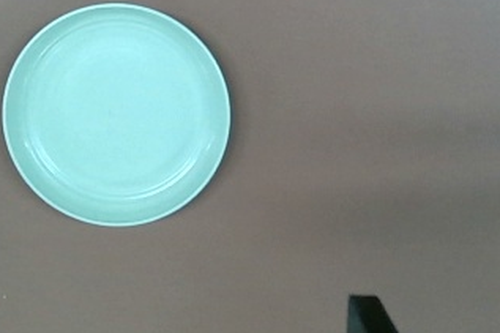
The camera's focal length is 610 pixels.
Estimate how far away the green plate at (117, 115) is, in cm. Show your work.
True size: about 19.9 cm
Opposite edges: (2, 115), (231, 115)
Size in the image = 231 - 2 = 229 px
Depth = focal length * true size / size in the image = 610 * 19.9 / 229 = 53.0 cm
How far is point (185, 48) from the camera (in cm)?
53.9
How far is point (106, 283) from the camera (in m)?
0.58
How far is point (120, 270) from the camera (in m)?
0.58
